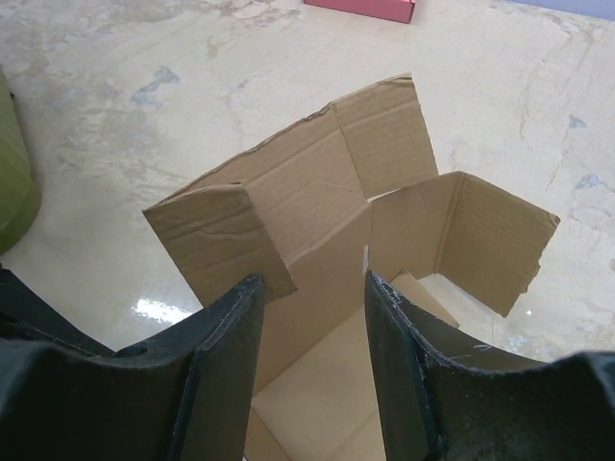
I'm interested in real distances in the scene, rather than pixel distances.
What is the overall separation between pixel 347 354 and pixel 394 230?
0.095 metres

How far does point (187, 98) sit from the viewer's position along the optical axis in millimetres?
377

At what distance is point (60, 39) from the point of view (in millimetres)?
415

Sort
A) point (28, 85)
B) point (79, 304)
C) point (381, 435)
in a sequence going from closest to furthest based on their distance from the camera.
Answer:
1. point (381, 435)
2. point (79, 304)
3. point (28, 85)

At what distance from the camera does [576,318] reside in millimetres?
280

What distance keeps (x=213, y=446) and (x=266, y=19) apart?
46.1 centimetres

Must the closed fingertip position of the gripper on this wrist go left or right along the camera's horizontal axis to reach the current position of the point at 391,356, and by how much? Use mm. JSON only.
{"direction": "right", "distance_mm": 21}

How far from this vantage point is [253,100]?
0.376 m

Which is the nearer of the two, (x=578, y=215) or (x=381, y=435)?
(x=381, y=435)

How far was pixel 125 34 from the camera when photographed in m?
0.421

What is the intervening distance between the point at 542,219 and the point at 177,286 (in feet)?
0.817

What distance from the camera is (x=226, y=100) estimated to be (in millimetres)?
376

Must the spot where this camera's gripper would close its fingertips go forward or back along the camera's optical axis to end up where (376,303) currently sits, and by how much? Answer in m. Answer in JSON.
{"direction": "back", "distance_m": 0.028}

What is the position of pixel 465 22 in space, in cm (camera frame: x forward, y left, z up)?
(43.3, -17.4, 24.8)

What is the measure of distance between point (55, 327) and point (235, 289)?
0.069 metres

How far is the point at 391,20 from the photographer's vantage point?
0.432 m

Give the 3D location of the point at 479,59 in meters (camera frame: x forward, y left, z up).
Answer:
(0.406, -0.179, 0.192)

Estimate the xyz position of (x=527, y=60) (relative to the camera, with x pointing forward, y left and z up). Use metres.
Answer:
(0.405, -0.230, 0.191)

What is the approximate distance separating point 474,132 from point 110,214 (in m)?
0.337

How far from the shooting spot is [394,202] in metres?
0.217

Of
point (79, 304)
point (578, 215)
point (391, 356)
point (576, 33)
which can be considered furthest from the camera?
point (576, 33)

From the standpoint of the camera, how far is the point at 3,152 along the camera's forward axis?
271 millimetres

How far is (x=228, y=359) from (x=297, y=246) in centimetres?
9.4

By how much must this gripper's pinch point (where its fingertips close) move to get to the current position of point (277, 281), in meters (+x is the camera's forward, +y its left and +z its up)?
(0.001, 0.014, 0.000)

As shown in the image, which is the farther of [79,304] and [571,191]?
[571,191]

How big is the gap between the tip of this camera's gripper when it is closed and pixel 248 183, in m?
0.049

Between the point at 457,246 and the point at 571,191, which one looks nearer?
the point at 457,246
